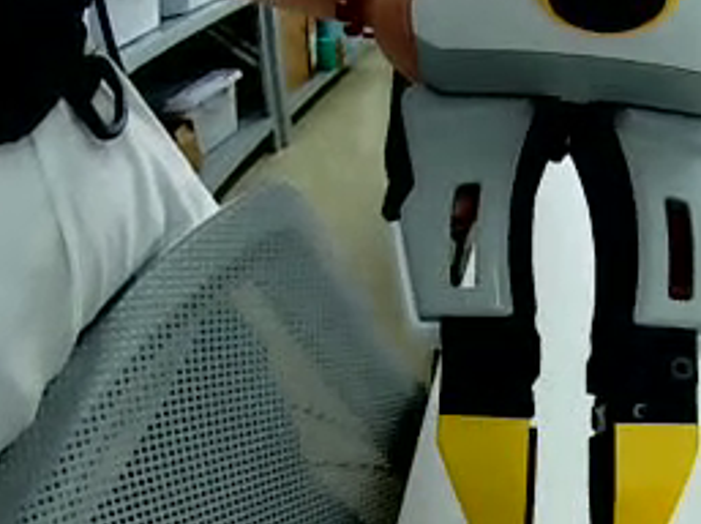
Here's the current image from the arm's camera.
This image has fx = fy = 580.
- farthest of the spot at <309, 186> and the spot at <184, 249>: spot at <309, 186>
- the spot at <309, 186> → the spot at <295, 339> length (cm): 169.4
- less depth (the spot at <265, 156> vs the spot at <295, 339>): spot at <295, 339>
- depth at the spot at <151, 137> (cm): 24.3
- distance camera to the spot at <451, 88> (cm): 14.1
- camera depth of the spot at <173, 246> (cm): 24.2
